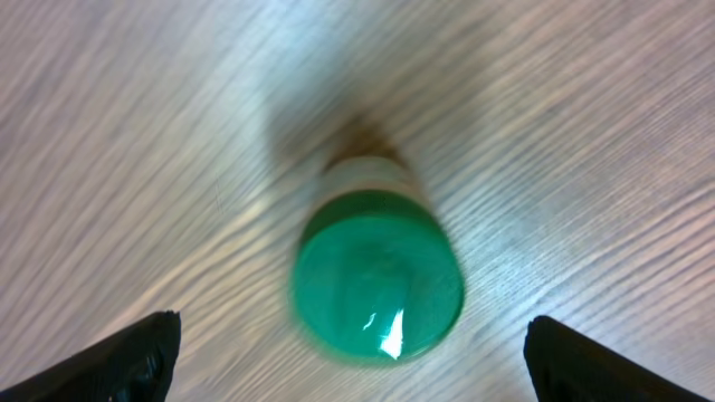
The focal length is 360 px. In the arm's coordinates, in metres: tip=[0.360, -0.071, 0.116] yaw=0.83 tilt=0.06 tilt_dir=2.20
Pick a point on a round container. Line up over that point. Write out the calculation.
Round container: at (378, 284)
Where the gripper would land: (353, 268)
Gap right in the image ≈ 0.008 m
Gap up in the image ≈ -0.006 m
Image right, in the arm's axes = (cos(yaw), sin(yaw)) = (cos(0.83), sin(0.83)) = (0.675, 0.738)
Image up, in the arm's axes = (-sin(yaw), cos(yaw)) = (-0.738, 0.675)
Move = gap right * image right + gap up * image up = 0.008 * (0.675, 0.738) + (-0.006) * (-0.738, 0.675) = (0.010, 0.002) m
Goal = tip + move = (0.360, -0.071) + (0.010, 0.002) = (0.370, -0.069) m
Length of the move = sqrt(0.010^2 + 0.002^2) = 0.010 m
Lined up to begin with (within 0.02 m)? 0.010 < 0.02, so yes
